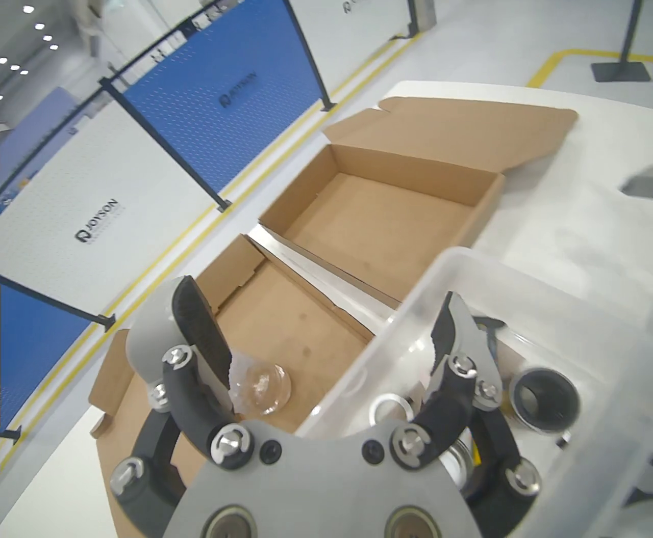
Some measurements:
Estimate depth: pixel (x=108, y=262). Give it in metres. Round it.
1.94 metres.
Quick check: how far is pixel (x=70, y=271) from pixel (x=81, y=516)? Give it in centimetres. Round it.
214 centimetres.
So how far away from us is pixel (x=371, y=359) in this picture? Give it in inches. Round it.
9 inches.
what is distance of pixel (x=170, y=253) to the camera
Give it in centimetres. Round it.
219 centimetres.
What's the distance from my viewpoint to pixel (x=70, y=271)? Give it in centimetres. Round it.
178 centimetres.
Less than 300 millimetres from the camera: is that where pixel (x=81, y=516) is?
No.
